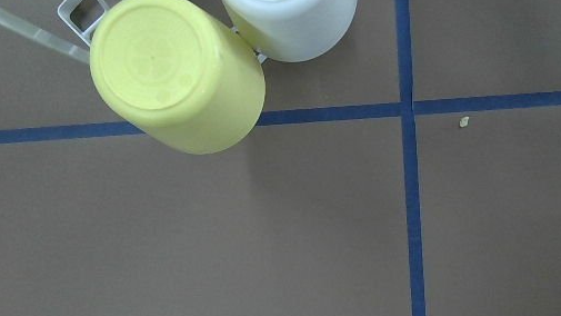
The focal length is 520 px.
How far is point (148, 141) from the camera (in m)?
0.380
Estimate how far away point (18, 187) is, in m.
0.386
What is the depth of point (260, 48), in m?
0.280
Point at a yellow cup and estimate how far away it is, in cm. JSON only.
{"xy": [170, 68], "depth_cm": 21.9}
